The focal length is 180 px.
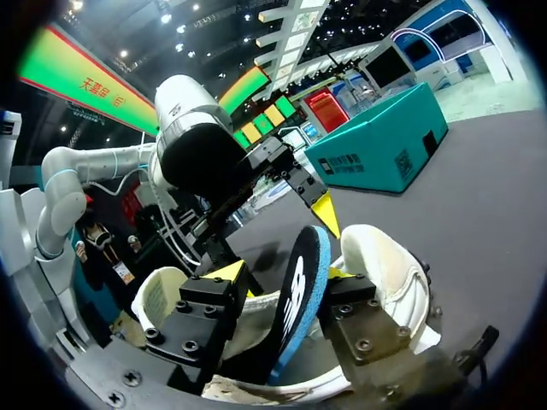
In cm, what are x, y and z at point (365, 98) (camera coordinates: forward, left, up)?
(613.6, -367.0, 410.4)

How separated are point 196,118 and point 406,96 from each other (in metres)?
0.38

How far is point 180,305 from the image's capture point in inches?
2.40

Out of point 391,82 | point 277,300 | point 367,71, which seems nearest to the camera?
point 277,300

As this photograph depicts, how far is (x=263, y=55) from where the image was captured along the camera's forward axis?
567.5 centimetres

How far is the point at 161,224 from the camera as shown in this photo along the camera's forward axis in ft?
5.79

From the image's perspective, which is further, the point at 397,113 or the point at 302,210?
the point at 302,210

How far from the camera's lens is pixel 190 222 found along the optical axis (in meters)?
2.28

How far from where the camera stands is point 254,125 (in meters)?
7.37

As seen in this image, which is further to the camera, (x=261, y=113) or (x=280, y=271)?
(x=261, y=113)

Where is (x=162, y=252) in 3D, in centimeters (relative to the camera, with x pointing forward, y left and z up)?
(163.2, 125.6, -61.0)

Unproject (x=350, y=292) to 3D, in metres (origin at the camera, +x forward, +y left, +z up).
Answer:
(0.067, -0.032, -0.042)

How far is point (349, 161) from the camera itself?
1.230 feet

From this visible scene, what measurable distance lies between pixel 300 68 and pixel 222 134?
911.6cm

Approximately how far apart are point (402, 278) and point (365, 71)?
828.2cm

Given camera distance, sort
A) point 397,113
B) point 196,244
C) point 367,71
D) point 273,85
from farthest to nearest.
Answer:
1. point 273,85
2. point 367,71
3. point 196,244
4. point 397,113

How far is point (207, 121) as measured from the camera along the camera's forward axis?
4.94 inches

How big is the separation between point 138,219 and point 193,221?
2.762ft

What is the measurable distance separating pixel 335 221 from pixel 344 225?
206 millimetres

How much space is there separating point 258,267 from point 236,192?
271mm

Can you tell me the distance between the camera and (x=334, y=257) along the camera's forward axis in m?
0.26

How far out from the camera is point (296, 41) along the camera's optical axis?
541.2cm

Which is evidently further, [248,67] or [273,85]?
[273,85]
